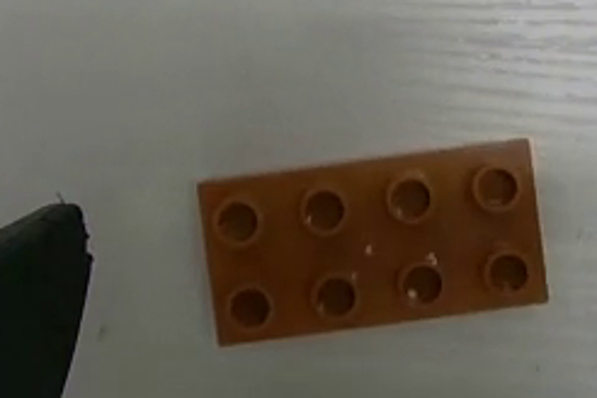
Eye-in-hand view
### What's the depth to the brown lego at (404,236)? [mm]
184

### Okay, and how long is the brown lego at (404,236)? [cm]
6.3

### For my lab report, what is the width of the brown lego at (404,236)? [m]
0.032

